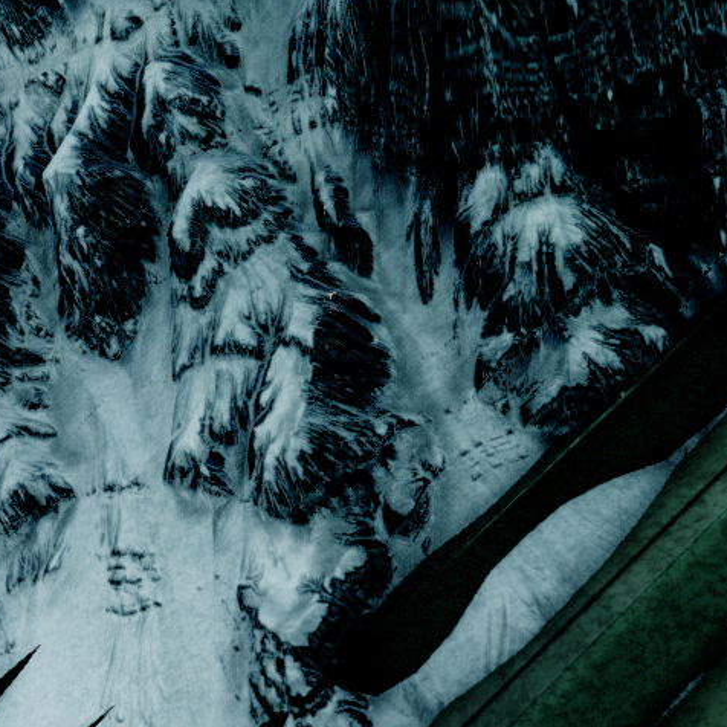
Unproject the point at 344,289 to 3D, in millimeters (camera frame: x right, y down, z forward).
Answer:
(-37, -146, 987)

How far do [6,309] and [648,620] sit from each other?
1.42 meters

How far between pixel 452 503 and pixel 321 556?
0.78ft

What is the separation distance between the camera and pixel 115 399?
42.8 inches

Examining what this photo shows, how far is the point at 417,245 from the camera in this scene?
0.98 metres

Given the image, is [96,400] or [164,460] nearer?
[164,460]

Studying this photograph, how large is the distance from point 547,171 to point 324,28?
0.58 metres

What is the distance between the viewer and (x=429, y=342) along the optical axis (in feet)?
3.07

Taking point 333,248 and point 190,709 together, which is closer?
point 190,709

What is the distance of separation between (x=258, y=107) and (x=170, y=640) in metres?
1.14

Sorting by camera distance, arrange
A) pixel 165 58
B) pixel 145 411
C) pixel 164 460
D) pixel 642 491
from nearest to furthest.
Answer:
pixel 642 491, pixel 164 460, pixel 145 411, pixel 165 58

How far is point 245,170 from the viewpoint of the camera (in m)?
1.11

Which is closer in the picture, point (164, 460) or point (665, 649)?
point (665, 649)

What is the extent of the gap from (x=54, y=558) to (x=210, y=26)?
1291mm

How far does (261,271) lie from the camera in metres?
1.00

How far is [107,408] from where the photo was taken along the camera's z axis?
1.08m

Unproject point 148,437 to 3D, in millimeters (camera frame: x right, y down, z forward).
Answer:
(-451, 158, 1029)

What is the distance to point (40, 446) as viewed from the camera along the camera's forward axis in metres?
1.09

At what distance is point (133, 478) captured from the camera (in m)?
1.00

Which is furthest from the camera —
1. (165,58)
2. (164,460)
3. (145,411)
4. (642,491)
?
(165,58)

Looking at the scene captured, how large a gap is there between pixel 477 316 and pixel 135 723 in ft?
3.01

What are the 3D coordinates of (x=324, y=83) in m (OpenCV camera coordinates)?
(-0.08, -0.60, 1.08)

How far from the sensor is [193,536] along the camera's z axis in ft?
3.02
